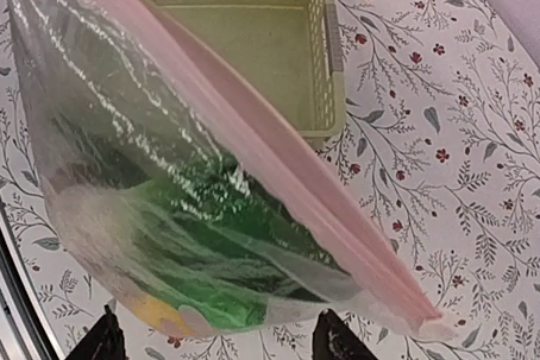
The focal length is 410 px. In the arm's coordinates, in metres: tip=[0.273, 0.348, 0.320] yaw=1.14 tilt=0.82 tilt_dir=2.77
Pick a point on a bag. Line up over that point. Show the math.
Bag: pixel (115, 96)
Where the gripper would land: (237, 291)
Error right in the image: about -0.040 m
Error up in the image: about 0.082 m
Image right, in the arm's axes = (cos(yaw), sin(yaw)) = (cos(1.14), sin(1.14)) = (0.418, 0.909)
Image up, in the arm's axes = (-sin(yaw), cos(yaw)) = (-0.909, 0.418)
Move = error right * image right + error up * image up = -0.040 * (0.418, 0.909) + 0.082 * (-0.909, 0.418) = (-0.091, -0.002) m
Target = tip + move = (0.273, 0.348) + (-0.091, -0.002) = (0.182, 0.346) m
Distance to move = sqrt((-0.091)^2 + (-0.002)^2) = 0.091 m
Lined up already (within 0.02 m)? 0.091 >= 0.02, so no
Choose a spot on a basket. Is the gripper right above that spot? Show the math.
Basket: pixel (263, 13)
Where the gripper would land: (237, 291)
Error right in the image: about 0.045 m
Error up in the image: about 0.321 m
Image right, in the arm's axes = (cos(yaw), sin(yaw)) = (cos(1.14), sin(1.14)) = (0.418, 0.909)
Image up, in the arm's axes = (-sin(yaw), cos(yaw)) = (-0.909, 0.418)
Move = error right * image right + error up * image up = 0.045 * (0.418, 0.909) + 0.321 * (-0.909, 0.418) = (-0.273, 0.175) m
Target = tip + move = (0.273, 0.348) + (-0.273, 0.175) = (0.000, 0.523) m
Distance to move = sqrt((-0.273)^2 + 0.175^2) = 0.324 m
Lined up (within 0.02 m)? 0.324 >= 0.02, so no
